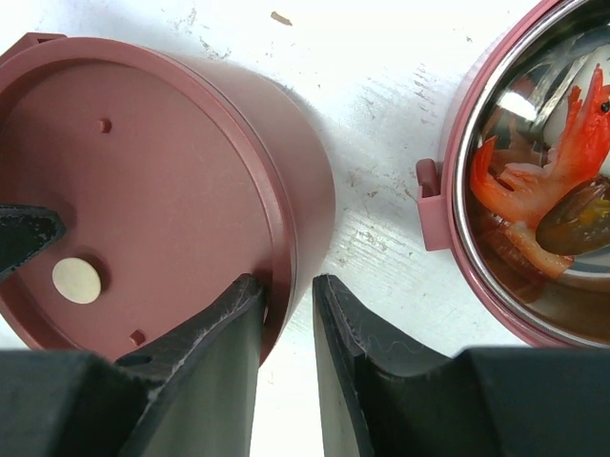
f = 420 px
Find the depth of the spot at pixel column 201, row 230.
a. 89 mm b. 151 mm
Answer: b
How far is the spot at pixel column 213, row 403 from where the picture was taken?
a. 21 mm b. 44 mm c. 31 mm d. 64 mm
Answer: d
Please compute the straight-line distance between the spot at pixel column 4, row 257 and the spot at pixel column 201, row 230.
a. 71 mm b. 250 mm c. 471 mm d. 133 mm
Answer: a
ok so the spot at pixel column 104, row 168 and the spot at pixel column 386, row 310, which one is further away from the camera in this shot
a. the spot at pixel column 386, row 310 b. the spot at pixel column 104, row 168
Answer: a
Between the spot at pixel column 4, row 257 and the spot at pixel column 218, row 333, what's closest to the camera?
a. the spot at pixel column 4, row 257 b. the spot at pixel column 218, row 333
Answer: b
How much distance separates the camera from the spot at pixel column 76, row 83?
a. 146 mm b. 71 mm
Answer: a
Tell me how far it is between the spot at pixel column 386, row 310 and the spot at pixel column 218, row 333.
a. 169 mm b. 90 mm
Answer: a
